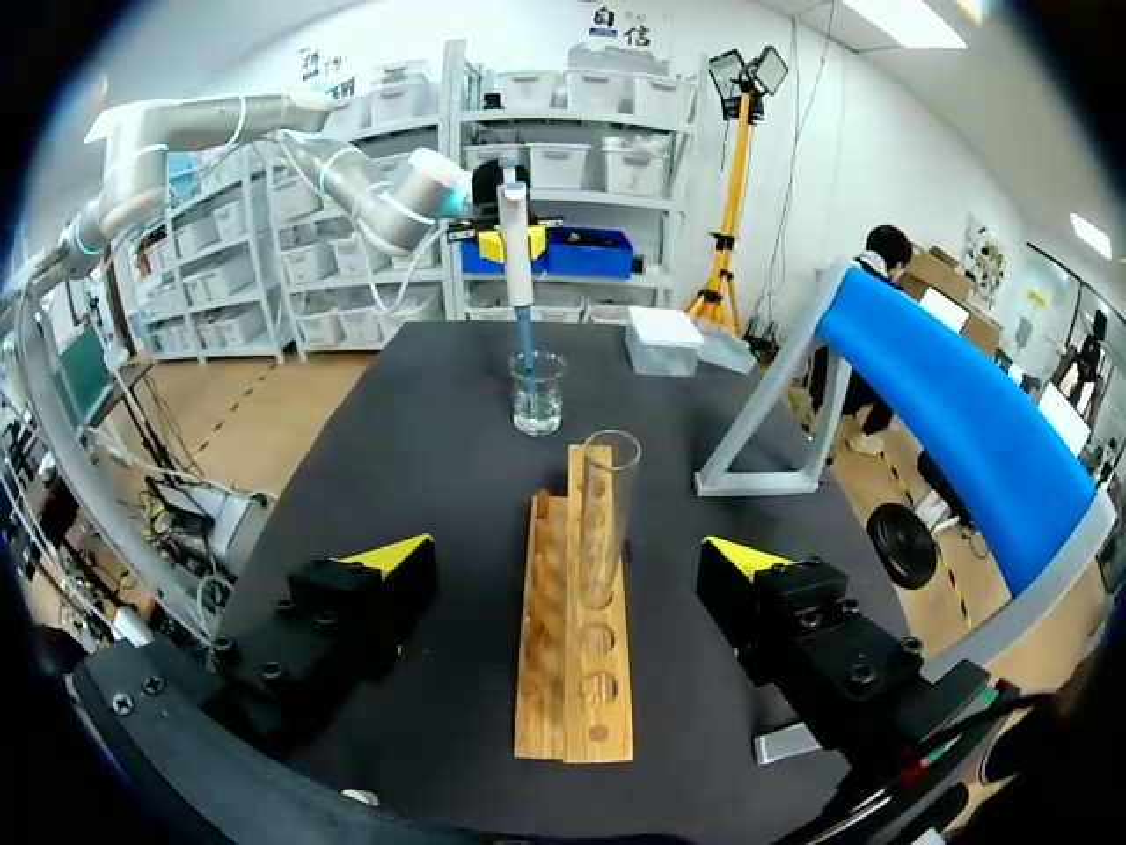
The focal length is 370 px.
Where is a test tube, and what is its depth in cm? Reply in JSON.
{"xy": [611, 453], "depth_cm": 13.5}
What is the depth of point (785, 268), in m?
2.161
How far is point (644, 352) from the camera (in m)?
0.552
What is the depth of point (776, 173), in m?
1.765
